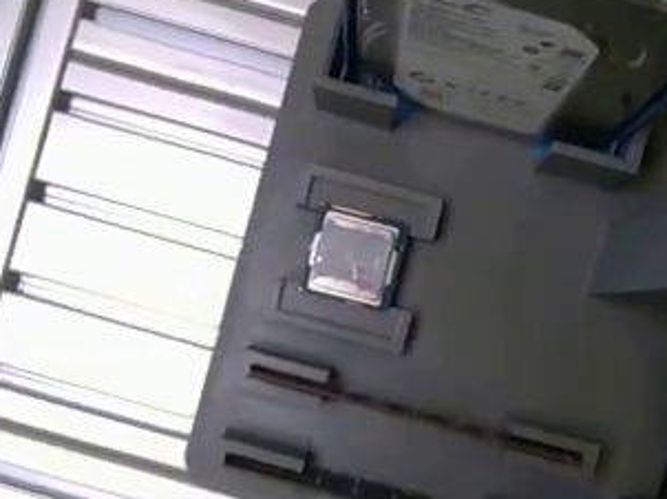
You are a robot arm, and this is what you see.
depth of the processor chip seen at [354, 255]
Use inches. A rough figure will do.
Approx. 14 inches.
Width of the processor chip seen at [354, 255] greater than 0.82 inches? Yes or no?
Yes.
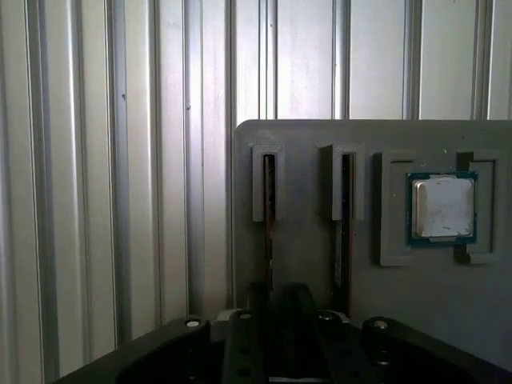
depth of the square silver processor chip seen at [443, 199]
Use inches. A rough figure will do.
Approx. 6 inches.
Width of the square silver processor chip seen at [443, 199] greater than 3 inches? Yes or no?
No.
